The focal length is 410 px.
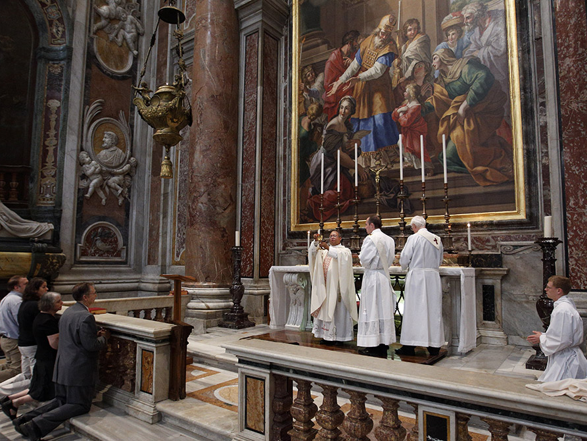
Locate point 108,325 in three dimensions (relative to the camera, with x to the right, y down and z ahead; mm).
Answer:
(-1951, 1104, 4363)

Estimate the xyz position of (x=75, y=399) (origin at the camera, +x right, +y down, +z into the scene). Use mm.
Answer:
(-1934, 1582, 3671)

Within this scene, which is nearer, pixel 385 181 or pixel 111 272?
pixel 385 181

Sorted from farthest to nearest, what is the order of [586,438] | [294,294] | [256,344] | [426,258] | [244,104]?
[244,104], [294,294], [426,258], [256,344], [586,438]

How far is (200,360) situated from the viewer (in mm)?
5509

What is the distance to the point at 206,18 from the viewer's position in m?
8.09

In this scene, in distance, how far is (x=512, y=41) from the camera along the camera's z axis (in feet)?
20.1

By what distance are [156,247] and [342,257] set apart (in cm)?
576

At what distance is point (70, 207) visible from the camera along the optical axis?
847 centimetres

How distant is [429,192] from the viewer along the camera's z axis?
666 cm

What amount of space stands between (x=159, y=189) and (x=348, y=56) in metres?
5.21

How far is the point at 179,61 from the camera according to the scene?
5696 millimetres

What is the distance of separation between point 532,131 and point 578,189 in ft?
3.46

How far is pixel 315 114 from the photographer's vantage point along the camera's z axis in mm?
8181

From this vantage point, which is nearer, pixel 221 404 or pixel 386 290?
pixel 221 404

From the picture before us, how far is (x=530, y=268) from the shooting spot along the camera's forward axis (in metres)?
5.71

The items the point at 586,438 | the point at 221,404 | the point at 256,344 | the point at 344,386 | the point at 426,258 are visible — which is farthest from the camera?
the point at 426,258

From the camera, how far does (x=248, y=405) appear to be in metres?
2.84

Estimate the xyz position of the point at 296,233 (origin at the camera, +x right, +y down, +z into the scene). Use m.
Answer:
(0.07, 0.27, 8.31)

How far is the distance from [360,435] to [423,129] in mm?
5587

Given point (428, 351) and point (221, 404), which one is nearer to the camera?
point (221, 404)

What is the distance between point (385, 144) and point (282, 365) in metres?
5.35

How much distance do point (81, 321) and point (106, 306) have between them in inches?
117
